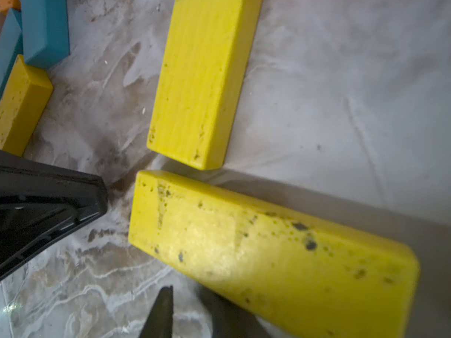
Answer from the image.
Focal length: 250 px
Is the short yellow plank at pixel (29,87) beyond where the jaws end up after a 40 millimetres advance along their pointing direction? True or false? true
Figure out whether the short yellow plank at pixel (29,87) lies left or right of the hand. left
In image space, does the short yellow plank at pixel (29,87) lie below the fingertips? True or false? false
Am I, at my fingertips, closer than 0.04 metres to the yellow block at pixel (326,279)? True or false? false
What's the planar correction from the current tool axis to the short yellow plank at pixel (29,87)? 105 millimetres left, then 54 millimetres up
